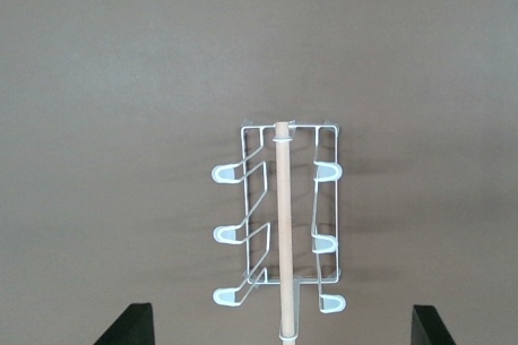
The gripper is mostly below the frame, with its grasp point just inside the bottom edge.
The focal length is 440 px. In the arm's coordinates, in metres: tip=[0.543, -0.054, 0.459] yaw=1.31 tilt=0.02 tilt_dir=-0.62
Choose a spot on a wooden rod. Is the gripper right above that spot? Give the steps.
Wooden rod: pixel (282, 127)
Spot straight below the gripper: (305, 175)
Gap right in the picture ≈ -0.019 m
Gap up in the picture ≈ 0.071 m
Picture right, in the arm's axes = (cos(yaw), sin(yaw)) = (cos(1.31), sin(1.31)) = (0.258, 0.966)
Picture up, in the arm's axes = (-sin(yaw), cos(yaw)) = (-0.966, 0.258)
Move = gap right × picture right + gap up × picture up = -0.019 × (0.258, 0.966) + 0.071 × (-0.966, 0.258) = (-0.073, 0.000) m
Goal = tip + move = (0.543, -0.054) + (-0.073, 0.000) = (0.470, -0.054) m
Distance to move = √((-0.073)² + 0.000²) = 0.073 m
Lined up (within 0.02 m)? 0.073 ≥ 0.02, so no
